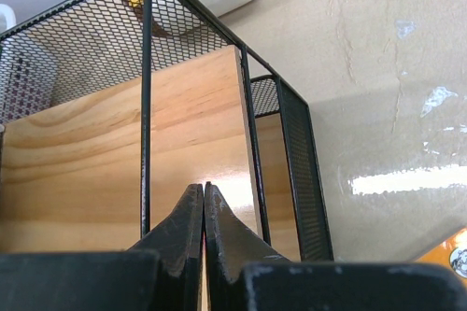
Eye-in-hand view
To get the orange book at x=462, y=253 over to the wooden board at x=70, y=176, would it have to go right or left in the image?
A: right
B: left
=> B
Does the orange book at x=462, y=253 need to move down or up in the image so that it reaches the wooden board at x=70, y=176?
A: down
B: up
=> B
